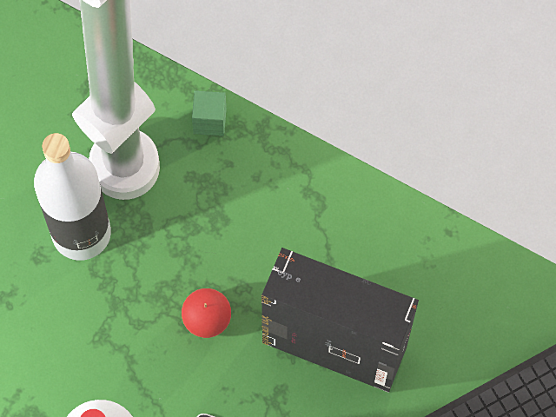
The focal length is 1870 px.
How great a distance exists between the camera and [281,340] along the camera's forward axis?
2300mm

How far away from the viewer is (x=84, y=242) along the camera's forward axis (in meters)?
2.321

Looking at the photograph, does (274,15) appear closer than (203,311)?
No

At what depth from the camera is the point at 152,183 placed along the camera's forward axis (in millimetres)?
2403

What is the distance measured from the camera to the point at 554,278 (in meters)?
2.375

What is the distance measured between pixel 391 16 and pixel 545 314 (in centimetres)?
127.6

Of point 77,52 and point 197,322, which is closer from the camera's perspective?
point 197,322

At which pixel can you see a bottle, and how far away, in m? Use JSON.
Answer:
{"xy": [71, 201], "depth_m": 2.194}

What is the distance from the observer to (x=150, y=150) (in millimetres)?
2394

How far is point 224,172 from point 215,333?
0.228 metres

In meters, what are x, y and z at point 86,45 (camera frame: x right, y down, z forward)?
(-0.205, -0.174, 2.006)

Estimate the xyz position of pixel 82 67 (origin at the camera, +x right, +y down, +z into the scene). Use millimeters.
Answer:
(-258, -186, 2470)

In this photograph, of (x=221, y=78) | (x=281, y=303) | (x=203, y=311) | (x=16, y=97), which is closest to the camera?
(x=281, y=303)

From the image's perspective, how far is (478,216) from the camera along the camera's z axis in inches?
133.66

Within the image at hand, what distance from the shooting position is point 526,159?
3.432 m

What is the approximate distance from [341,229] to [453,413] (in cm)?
27.7

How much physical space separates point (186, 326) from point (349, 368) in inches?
8.22

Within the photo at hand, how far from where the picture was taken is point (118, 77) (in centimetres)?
206.5
